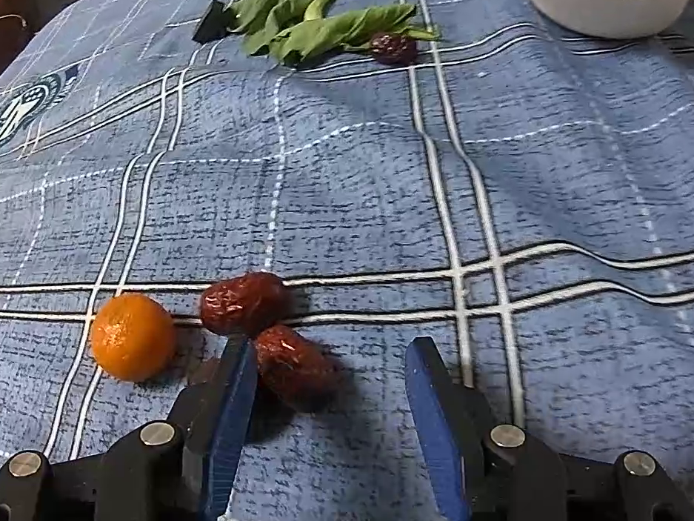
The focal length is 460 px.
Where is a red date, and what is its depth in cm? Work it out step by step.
Location: (253, 301)
Endpoints: (200, 319), (287, 293)
Size in pixels = sqrt((287 - 200)^2 + (319 - 293)^2) = 91 px
True size ≈ 3.1 cm
Depth = focal length * true size / size in pixels = 460 * 3.1 / 91 = 15.7 cm
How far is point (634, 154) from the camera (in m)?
0.16
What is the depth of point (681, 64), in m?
0.18
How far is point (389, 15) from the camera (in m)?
0.25
